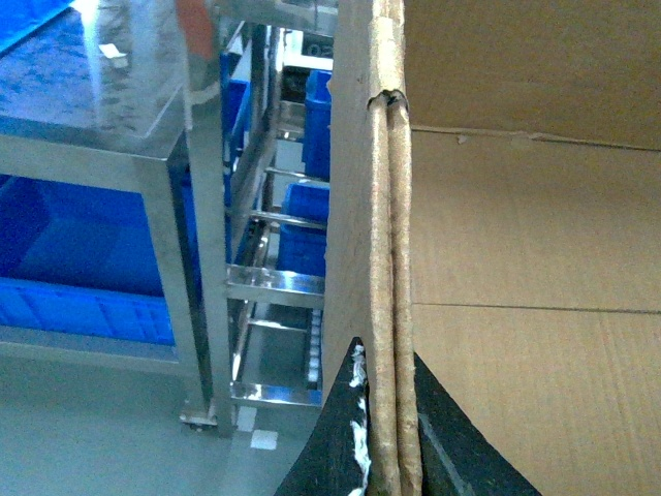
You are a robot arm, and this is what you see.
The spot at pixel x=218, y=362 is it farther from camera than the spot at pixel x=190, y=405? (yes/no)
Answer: No.
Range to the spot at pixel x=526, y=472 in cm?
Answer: 24.6
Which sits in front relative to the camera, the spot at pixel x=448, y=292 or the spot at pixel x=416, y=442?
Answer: spot at pixel x=416, y=442
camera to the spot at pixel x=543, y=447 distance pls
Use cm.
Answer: 25.2
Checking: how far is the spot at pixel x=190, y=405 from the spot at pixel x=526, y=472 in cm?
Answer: 93.6
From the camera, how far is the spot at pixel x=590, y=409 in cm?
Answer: 26.5
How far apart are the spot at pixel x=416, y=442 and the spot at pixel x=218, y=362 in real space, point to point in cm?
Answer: 81.7
